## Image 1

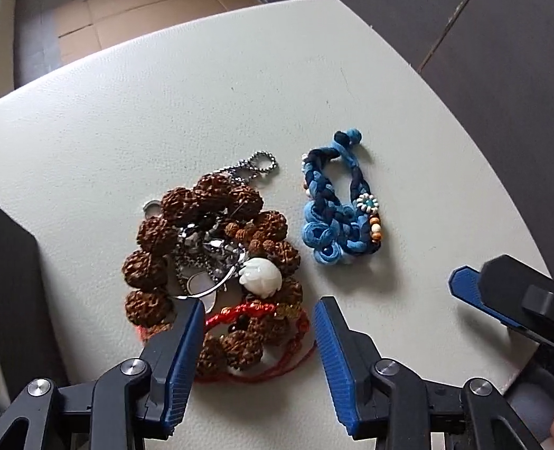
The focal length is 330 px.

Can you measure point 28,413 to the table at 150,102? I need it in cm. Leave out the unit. 18.8
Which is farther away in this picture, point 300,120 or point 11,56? point 11,56
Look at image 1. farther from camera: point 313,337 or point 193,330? point 313,337
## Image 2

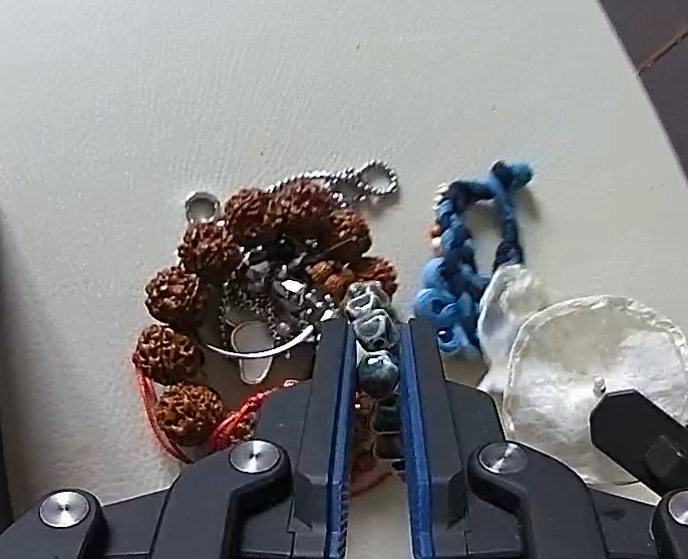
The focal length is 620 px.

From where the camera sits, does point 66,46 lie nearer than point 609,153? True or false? True.
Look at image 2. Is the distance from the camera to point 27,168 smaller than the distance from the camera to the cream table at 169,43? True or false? True.
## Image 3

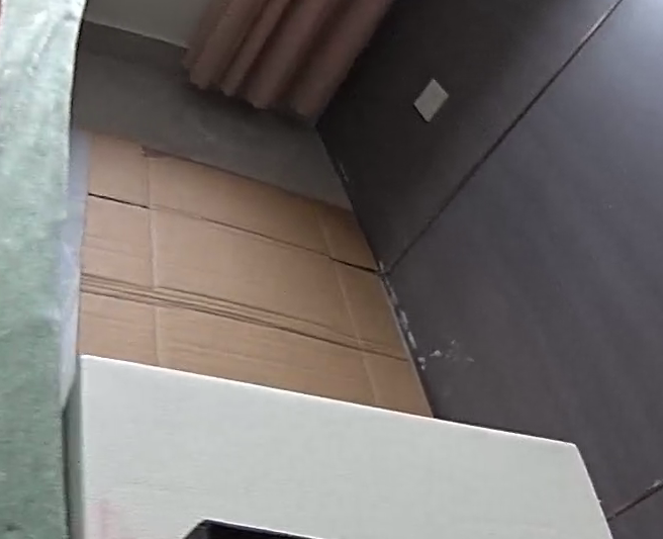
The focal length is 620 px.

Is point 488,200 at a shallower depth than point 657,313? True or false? False.
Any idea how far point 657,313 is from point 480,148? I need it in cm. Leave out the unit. 55.3
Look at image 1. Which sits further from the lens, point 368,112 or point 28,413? point 368,112
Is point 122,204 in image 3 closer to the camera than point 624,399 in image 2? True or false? False.
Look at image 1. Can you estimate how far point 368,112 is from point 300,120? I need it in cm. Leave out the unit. 5.3
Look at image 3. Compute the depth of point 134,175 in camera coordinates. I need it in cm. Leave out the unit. 125.2
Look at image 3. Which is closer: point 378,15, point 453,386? point 453,386
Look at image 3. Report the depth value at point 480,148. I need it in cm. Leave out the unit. 128.4
